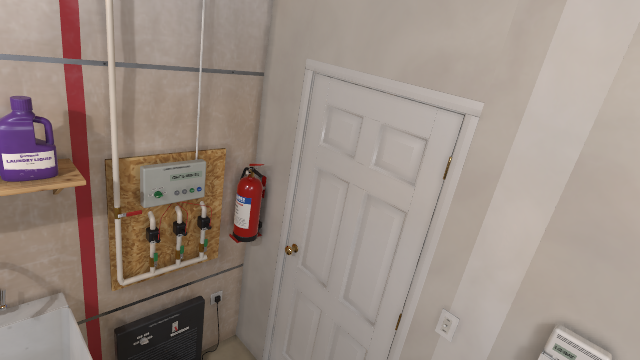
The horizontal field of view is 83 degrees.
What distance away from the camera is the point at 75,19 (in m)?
1.364

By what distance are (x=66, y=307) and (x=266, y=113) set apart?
4.382 feet

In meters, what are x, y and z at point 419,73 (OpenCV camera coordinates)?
(0.374, -0.400, 1.374)

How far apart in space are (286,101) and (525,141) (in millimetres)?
1180

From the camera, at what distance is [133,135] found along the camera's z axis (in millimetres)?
1669

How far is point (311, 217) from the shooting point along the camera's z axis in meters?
1.971

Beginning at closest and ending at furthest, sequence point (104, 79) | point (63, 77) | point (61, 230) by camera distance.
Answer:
point (63, 77) < point (104, 79) < point (61, 230)

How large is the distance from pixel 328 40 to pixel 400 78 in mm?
436

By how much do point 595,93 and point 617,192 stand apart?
0.279 metres

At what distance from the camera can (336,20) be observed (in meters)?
1.620

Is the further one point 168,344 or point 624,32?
point 168,344

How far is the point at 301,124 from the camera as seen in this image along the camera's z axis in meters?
1.884

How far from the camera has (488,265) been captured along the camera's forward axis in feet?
4.236

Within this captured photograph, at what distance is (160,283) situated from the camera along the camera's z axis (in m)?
2.093

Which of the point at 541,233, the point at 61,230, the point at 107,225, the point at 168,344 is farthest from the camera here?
the point at 168,344

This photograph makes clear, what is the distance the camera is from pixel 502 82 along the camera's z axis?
1.173m

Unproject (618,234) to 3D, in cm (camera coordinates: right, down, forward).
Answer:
(83.1, 15.2, 101.7)

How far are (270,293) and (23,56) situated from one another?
1.713 m

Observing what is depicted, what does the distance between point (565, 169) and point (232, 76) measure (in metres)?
1.535

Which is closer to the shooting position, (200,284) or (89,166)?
(89,166)

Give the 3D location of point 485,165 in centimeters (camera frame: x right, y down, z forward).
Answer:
(56.6, -5.0, 124.9)

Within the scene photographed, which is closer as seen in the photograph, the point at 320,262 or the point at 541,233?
the point at 541,233

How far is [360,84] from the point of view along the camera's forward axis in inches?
62.78
